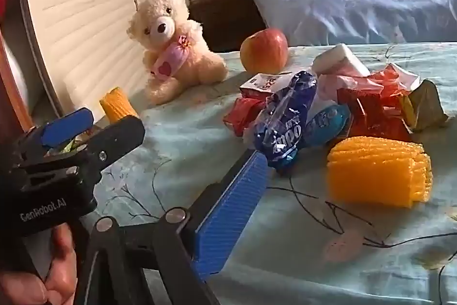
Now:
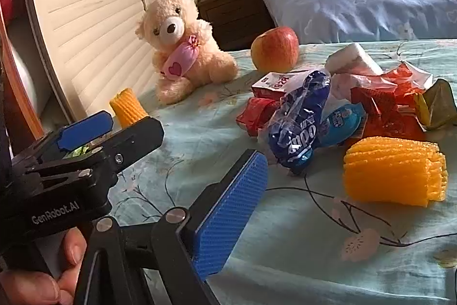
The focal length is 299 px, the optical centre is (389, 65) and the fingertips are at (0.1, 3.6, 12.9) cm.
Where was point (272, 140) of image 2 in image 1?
[257, 139]
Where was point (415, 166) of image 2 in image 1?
[399, 166]
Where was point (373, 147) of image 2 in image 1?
[357, 146]
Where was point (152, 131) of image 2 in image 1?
[134, 129]
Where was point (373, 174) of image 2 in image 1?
[357, 174]
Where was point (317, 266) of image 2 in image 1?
[300, 266]
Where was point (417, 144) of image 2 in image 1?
[401, 144]
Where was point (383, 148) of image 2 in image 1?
[367, 148]
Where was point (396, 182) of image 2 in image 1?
[379, 182]
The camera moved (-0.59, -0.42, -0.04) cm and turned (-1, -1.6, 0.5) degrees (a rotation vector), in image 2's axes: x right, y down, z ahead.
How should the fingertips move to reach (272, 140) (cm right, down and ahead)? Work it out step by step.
Same point in image 1: (257, 139)
Lens distortion: too large to triangulate
Depth by eye ≈ 25.3 cm
Right of the camera ≈ -10.8 cm
Down from the camera ≈ 6.8 cm
Offset = (right, down, depth) − fingertips = (-10.8, 6.8, 25.3) − (0.1, 3.6, 12.9) = (-10.9, 3.2, 12.4) cm
Is that point where the fingertips would close? no
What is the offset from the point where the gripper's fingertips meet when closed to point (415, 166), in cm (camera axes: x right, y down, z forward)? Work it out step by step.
Same point in image 1: (399, 166)
Lens distortion: small
With the camera's turn undone = (399, 166) rotated by (1, 1.6, -0.5) degrees = (408, 160)
Parallax in x = 408 − 415 = -7 px, too small to triangulate
Depth by eye ≈ 20.4 cm
Right of the camera ≈ 1.8 cm
Down from the camera ≈ 7.1 cm
Offset = (right, down, depth) − fingertips = (1.8, 7.1, 20.4) − (0.1, 3.6, 12.9) = (1.7, 3.5, 7.5) cm
Is that point where the fingertips would close? no
